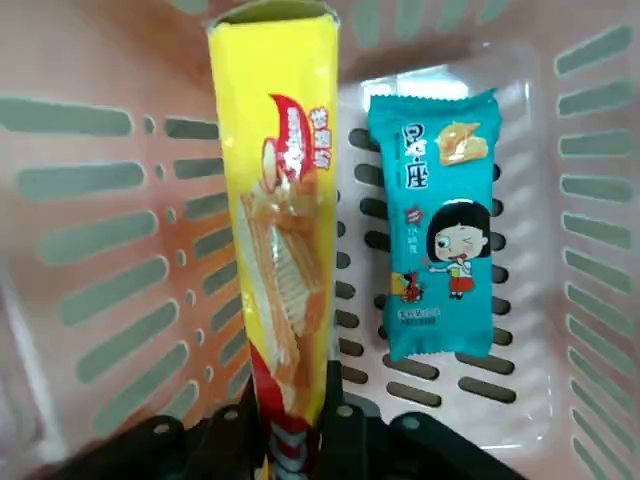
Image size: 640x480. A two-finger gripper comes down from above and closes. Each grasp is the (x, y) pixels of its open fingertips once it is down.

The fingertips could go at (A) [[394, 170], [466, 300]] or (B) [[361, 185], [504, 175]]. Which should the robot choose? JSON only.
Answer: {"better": "B", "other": "too_narrow"}

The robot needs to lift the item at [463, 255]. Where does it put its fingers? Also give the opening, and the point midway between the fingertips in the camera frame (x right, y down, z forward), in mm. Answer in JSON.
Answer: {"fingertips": [[365, 233], [501, 221]], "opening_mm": 67, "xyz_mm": [56, -7, 196]}

